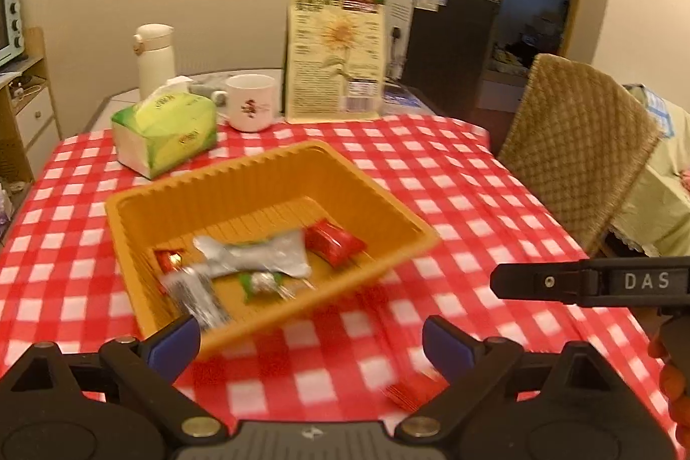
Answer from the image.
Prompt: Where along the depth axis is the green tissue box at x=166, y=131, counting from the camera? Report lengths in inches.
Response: Somewhere near 18.7 inches.

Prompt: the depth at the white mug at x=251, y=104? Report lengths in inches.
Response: Around 23.0 inches.

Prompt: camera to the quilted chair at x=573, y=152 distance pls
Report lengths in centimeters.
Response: 80.0 centimeters from the camera.

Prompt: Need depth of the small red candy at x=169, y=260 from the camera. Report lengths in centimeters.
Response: Roughly 35.4 centimeters.

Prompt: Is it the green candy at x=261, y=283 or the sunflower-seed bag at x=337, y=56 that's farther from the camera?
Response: My answer is the sunflower-seed bag.

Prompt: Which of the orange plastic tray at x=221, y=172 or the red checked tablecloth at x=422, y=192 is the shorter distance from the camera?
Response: That's the orange plastic tray.

